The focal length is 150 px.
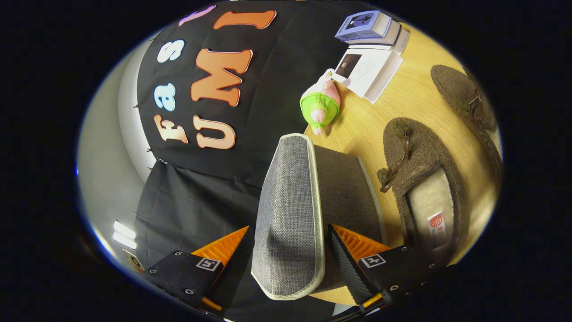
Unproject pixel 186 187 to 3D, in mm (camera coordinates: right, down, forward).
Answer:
(-905, 206, 1035)

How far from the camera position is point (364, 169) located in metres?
0.251

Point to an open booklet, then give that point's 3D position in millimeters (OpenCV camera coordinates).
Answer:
(373, 69), at (172, -230, 197)

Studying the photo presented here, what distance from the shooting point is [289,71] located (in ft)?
1.715

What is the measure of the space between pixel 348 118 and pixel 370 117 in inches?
3.59

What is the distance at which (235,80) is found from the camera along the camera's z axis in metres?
0.558

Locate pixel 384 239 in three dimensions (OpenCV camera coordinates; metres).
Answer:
(0.140, 0.124, 0.157)

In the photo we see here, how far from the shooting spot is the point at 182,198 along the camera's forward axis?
98.0 cm

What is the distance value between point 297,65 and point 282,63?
0.221 feet

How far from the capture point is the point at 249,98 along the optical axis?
25.33 inches

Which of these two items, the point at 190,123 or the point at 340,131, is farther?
the point at 190,123

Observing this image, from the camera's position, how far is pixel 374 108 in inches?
9.86

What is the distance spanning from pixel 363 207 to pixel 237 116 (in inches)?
30.76

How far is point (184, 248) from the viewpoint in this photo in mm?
745

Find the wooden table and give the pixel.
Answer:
(415, 98)

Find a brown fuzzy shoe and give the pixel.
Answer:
[422,161]

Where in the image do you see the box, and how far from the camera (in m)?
(346,188), 0.199 m

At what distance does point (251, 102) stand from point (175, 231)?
48.91 inches

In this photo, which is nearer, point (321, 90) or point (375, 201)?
point (375, 201)

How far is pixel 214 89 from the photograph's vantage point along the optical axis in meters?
0.590

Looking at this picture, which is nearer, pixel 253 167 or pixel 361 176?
pixel 361 176
